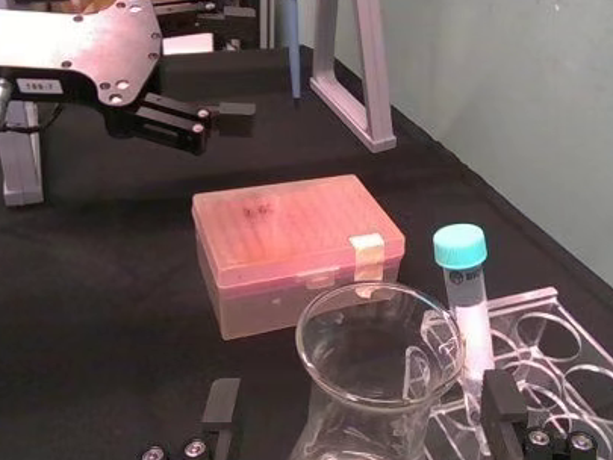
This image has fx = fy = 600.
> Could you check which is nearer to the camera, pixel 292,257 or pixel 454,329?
Pixel 454,329
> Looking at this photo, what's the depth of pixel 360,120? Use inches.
23.0 inches
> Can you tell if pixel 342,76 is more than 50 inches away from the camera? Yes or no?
No
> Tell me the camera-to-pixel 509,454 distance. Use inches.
5.3 inches
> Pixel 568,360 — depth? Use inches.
13.4 inches
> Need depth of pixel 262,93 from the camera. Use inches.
25.7 inches
